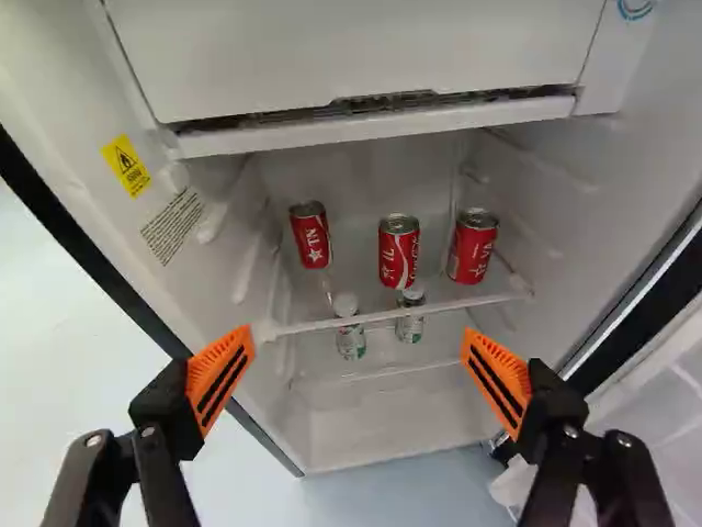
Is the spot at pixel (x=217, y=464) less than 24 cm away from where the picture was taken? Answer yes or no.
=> no
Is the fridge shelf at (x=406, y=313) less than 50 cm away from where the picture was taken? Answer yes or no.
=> yes
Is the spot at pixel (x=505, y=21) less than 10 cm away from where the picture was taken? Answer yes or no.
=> no
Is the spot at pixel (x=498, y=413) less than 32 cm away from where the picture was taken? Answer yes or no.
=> yes
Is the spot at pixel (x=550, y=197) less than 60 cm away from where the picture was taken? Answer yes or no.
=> yes
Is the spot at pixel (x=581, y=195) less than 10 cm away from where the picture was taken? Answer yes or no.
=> no
